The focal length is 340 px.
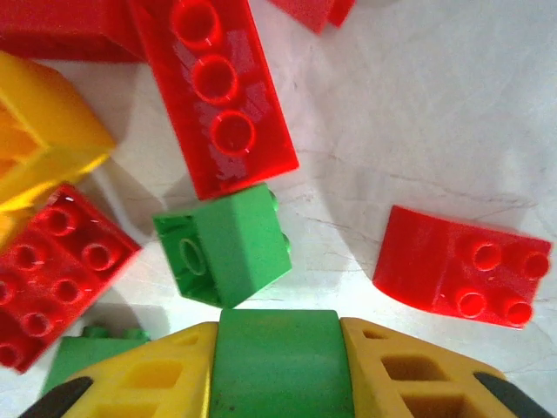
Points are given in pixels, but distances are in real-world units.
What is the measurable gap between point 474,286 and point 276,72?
0.318ft

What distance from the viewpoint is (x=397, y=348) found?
0.072 metres

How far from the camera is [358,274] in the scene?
0.430 feet

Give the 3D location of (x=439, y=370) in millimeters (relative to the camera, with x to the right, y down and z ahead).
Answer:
(31, 30, 64)

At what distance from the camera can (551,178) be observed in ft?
0.406

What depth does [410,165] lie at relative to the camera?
0.404 ft

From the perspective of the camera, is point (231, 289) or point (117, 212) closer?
point (231, 289)

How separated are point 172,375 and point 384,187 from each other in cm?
9.2

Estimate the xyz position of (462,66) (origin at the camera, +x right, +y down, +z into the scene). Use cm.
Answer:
(6.5, -4.9, 11.7)

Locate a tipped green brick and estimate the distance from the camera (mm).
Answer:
(231, 252), 103 mm

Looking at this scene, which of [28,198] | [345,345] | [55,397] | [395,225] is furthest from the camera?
[395,225]

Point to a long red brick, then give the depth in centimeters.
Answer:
[218,87], 9.9 centimeters

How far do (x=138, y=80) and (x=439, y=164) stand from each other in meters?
0.111

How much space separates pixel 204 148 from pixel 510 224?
0.114 m

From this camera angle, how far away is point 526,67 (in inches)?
4.59

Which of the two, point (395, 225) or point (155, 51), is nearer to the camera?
point (155, 51)

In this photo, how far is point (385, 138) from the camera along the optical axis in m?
0.121

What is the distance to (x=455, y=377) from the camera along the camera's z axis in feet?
0.200

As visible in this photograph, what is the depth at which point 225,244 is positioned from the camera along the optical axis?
102 mm

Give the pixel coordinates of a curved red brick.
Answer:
(461, 274)
